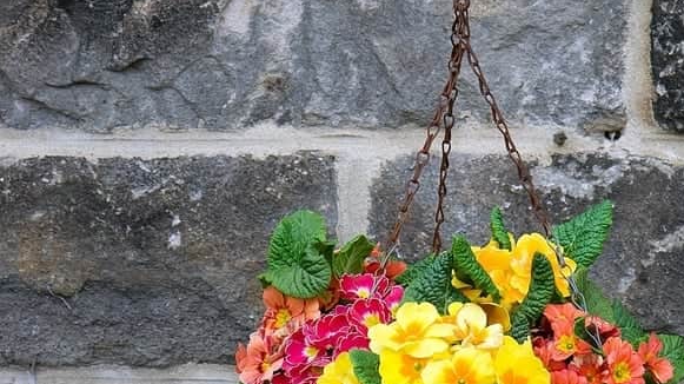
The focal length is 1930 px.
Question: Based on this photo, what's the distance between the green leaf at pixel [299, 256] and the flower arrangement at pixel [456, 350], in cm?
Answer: ~19.5 centimetres

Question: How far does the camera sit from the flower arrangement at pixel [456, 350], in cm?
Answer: It's 152.2 centimetres away.

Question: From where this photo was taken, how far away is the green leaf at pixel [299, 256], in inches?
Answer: Somewhere near 64.6 inches.

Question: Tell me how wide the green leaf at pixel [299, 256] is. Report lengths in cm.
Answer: I'd put it at 4.9 centimetres.

